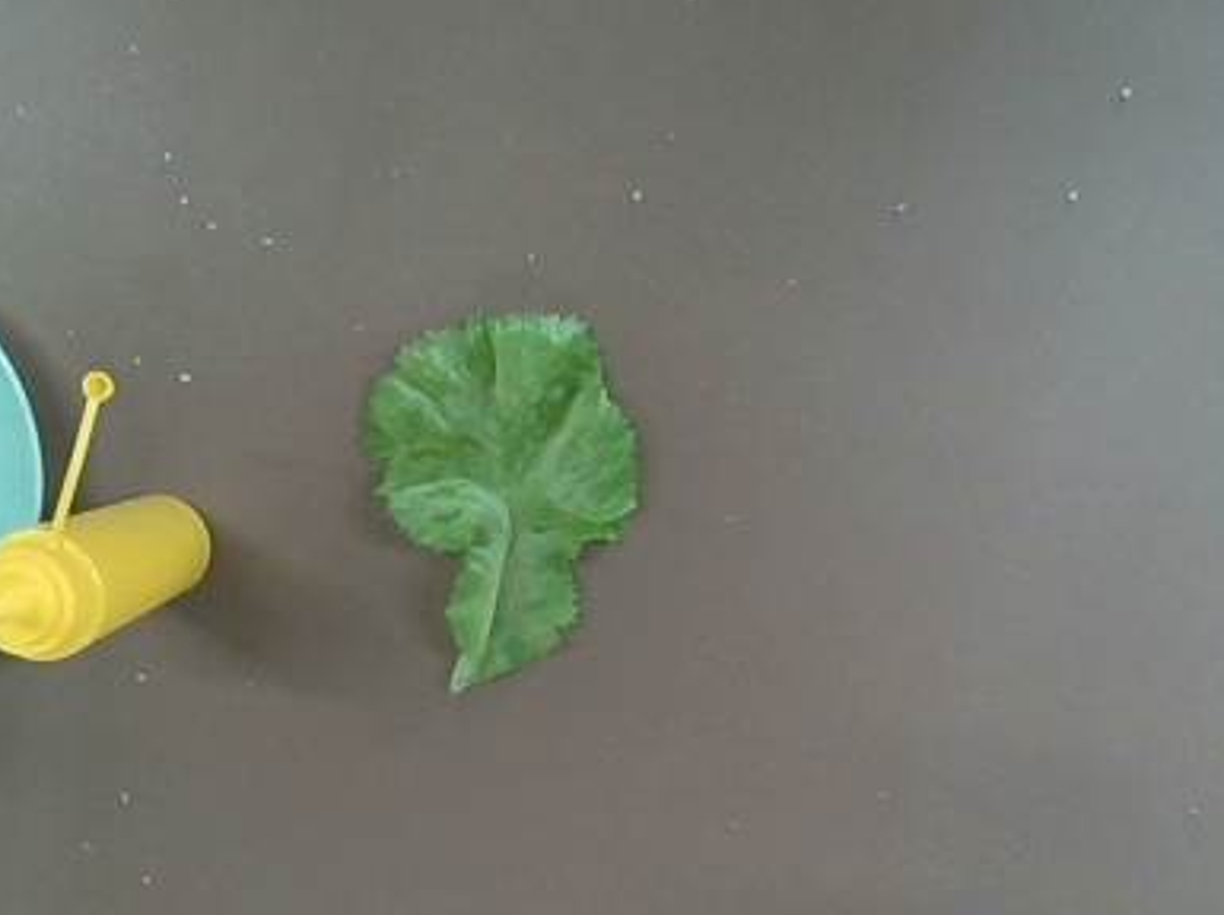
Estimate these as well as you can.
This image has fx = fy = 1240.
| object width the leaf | 11 cm |
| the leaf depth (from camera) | 54 cm |
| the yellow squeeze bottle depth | 42 cm |
